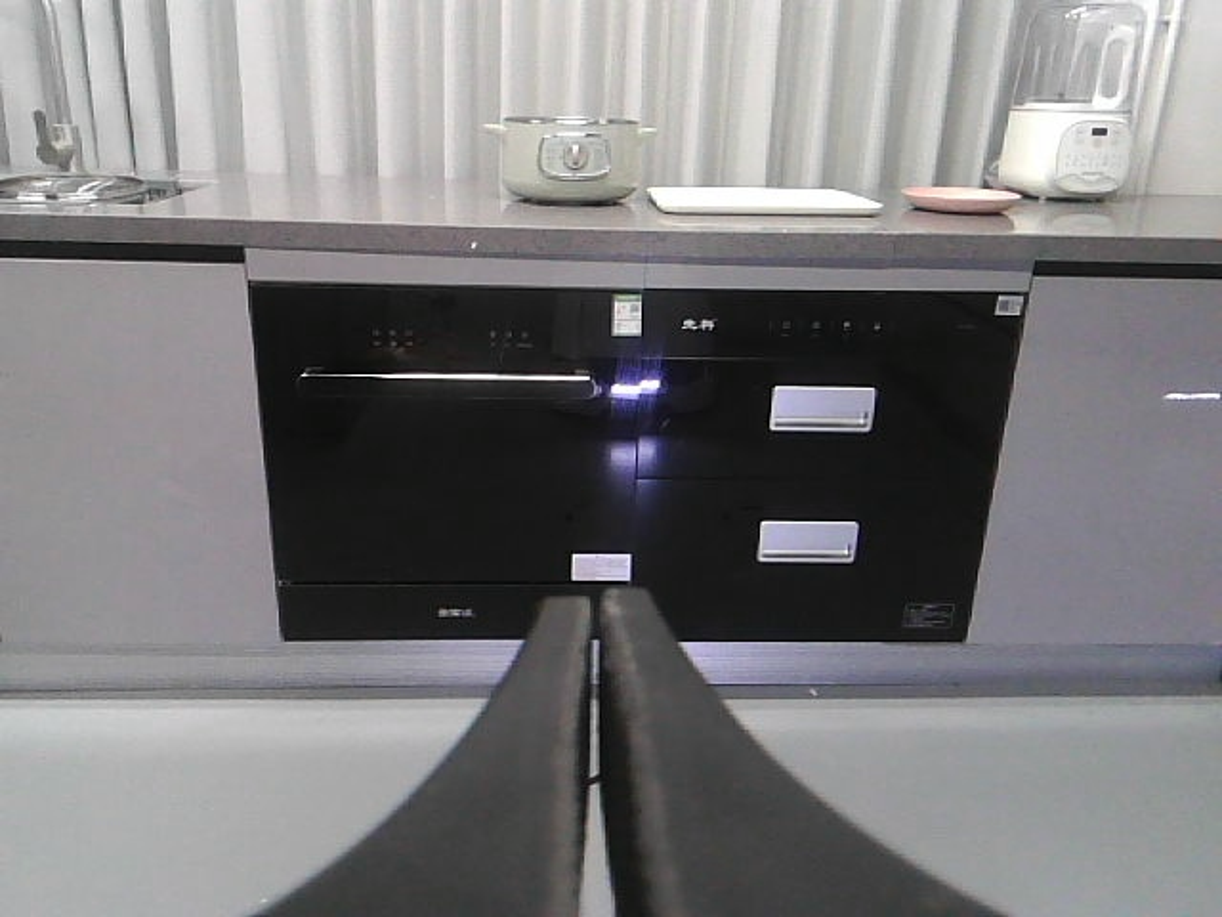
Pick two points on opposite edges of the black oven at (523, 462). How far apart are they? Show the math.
True span ≈ 117.1 cm
Edge pixels: (266, 461), (996, 466)
Span in the image = √((996 − 266)² + (466 − 461)²) = 730 px
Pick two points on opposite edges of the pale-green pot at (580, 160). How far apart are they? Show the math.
True span ≈ 25.1 cm
Edge pixels: (500, 157), (645, 163)
Span in the image = √((645 − 500)² + (163 − 157)²) = 145 px
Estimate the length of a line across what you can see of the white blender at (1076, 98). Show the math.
True span ≈ 24.5 cm
Edge pixels: (1014, 89), (1135, 107)
Span in the image = √((1135 − 1014)² + (107 − 89)²) = 122 px
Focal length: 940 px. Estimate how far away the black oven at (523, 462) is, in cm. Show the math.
Distance = focal length × true span / span in the image = 940 × 117.1 / 730 = 150.8 cm
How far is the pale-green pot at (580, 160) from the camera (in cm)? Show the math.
Distance = focal length × true span / span in the image = 940 × 25.1 / 145 = 162.7 cm
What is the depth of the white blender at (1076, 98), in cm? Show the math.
Distance = focal length × true span / span in the image = 940 × 24.5 / 122 = 188.8 cm
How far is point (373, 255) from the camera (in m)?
1.388
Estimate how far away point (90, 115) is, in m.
1.905
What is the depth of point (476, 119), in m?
1.982
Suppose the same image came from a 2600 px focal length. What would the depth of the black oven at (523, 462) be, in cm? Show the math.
Distance = focal length × true span / span in the image = 2600 × 117.1 / 730 = 417.1 cm
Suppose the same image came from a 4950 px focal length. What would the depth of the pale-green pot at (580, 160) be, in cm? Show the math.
Distance = focal length × true span / span in the image = 4950 × 25.1 / 145 = 856.9 cm
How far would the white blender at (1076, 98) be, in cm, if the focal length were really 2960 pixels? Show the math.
Distance = focal length × true span / span in the image = 2960 × 24.5 / 122 = 594.4 cm
